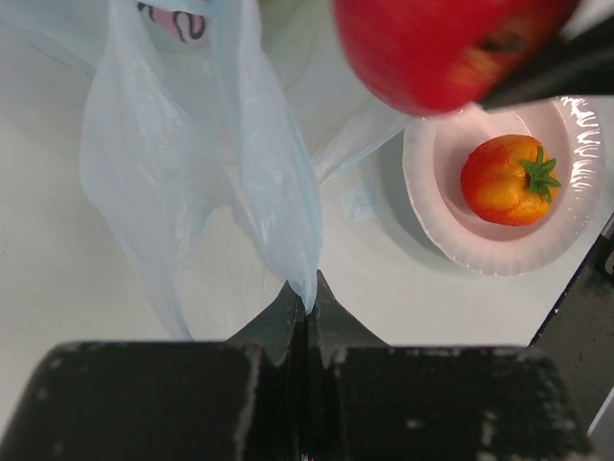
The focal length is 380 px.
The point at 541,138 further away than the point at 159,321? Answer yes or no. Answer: Yes
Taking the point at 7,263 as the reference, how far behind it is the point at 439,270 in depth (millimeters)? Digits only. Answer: 89
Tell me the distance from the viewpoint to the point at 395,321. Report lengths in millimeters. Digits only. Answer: 352
